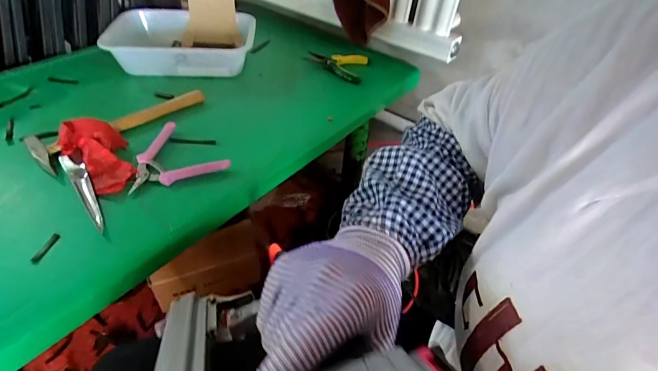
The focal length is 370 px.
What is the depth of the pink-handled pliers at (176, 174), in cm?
57.3
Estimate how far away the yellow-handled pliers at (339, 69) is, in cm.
85.0
